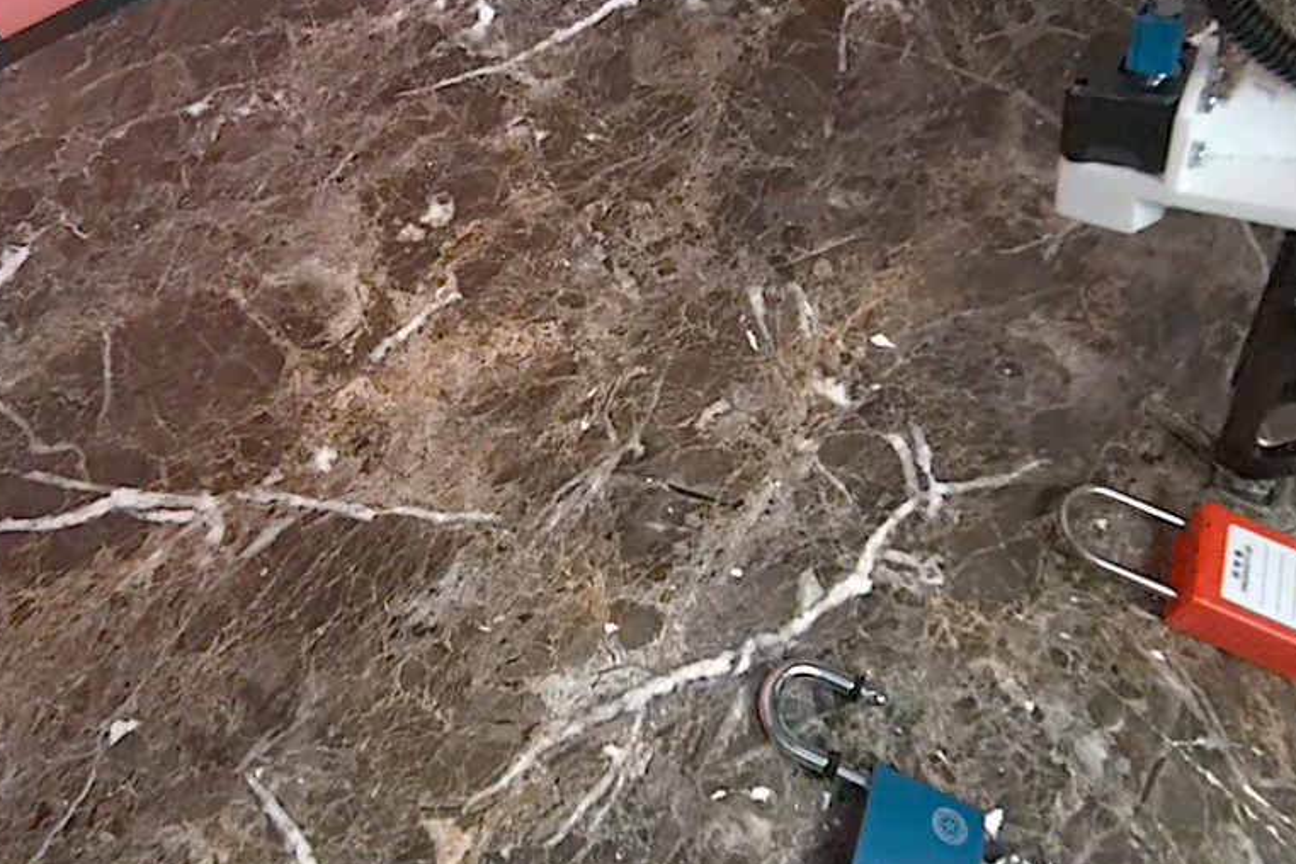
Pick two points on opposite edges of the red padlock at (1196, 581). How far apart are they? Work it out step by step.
Actual size ≈ 4.2 cm
Edges: (1177, 628), (1228, 509)
Size in the image = sqrt((1228 - 1177)^2 + (628 - 509)^2) = 129 px
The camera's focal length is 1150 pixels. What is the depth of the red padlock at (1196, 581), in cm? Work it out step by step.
Distance from the camera = focal length * actual size / size in the image = 1150 * 4.2 / 129 = 37.4 cm
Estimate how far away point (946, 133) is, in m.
0.493
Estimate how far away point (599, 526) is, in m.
0.385
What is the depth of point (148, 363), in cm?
40.6
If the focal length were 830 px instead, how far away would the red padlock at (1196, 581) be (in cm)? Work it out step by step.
Distance from the camera = focal length * actual size / size in the image = 830 * 4.2 / 129 = 27.0 cm
